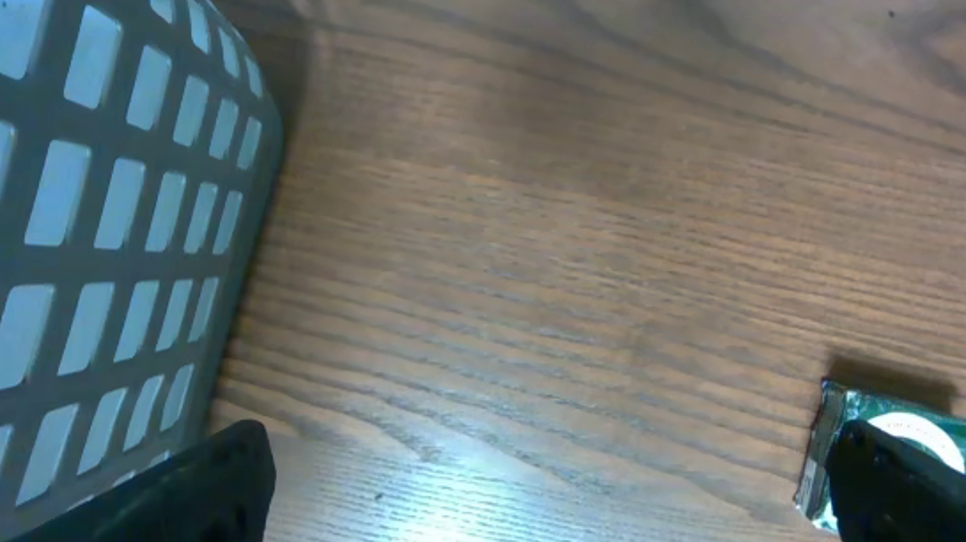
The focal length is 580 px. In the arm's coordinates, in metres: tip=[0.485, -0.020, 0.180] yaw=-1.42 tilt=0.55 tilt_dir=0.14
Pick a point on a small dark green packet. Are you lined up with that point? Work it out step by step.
Small dark green packet: at (949, 436)
Spot straight below the gripper: (539, 356)
Gap right in the image: about 0.178 m
Gap up in the image: about -0.030 m
Image right, in the arm's axes = (cos(yaw), sin(yaw)) = (cos(-1.42), sin(-1.42)) = (0.150, -0.989)
Image up, in the arm's axes = (-sin(yaw), cos(yaw)) = (0.989, 0.150)
Move = gap right * image right + gap up * image up = 0.178 * (0.150, -0.989) + (-0.030) * (0.989, 0.150) = (-0.003, -0.181) m
New position = tip + move = (0.485, -0.020) + (-0.003, -0.181) = (0.482, -0.201) m
Length of the move = sqrt((-0.003)^2 + (-0.181)^2) = 0.181 m
Lined up (within 0.02 m)? 0.181 >= 0.02, so no
